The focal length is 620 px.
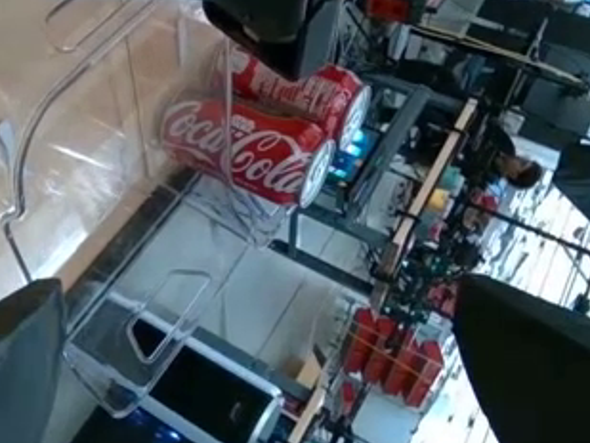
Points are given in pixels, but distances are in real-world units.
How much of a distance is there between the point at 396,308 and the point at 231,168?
3.405m

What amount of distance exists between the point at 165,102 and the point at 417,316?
3.454 m

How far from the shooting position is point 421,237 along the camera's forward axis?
367.4 cm

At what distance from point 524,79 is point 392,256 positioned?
126.9 cm

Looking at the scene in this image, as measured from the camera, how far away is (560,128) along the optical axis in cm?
360.3

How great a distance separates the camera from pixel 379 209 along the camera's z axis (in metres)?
3.679

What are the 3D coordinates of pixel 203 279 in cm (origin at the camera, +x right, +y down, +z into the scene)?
(-7.0, 4.4, 46.4)

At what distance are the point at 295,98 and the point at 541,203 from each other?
3763mm

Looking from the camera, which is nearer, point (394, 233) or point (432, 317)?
point (394, 233)

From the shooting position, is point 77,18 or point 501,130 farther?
point 501,130

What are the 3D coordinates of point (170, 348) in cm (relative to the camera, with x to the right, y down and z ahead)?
(-8.5, 8.6, 41.7)

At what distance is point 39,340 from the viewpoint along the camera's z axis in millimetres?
87

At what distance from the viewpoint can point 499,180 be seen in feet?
12.551

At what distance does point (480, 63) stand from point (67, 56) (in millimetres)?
3841

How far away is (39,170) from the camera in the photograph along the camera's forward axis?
14.33 inches

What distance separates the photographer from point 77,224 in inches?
16.89

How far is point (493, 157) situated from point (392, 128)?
58.8 centimetres

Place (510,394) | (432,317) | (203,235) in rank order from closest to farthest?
1. (510,394)
2. (203,235)
3. (432,317)

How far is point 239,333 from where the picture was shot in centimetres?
377.4

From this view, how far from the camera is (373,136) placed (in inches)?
144.30

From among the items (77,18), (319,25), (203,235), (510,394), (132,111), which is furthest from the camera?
(203,235)

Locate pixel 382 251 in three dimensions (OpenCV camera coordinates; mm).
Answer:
(458, 160, 3534)

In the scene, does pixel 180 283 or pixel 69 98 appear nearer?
pixel 69 98
